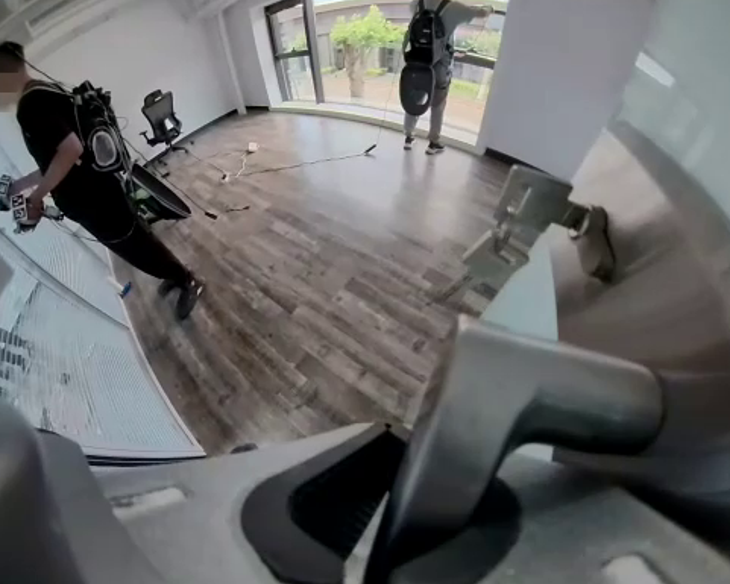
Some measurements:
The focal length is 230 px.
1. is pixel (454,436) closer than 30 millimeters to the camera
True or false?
False
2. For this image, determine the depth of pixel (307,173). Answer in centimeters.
About 203.3 centimeters from the camera.
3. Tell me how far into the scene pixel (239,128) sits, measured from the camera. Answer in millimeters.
Maybe 3095 millimeters.
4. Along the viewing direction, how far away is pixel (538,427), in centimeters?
Its depth is about 5.4 centimeters.
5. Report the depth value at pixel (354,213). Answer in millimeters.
Roughly 1669 millimeters from the viewpoint.
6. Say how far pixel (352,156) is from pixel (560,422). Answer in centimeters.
Roughly 253.6 centimeters in a straight line.
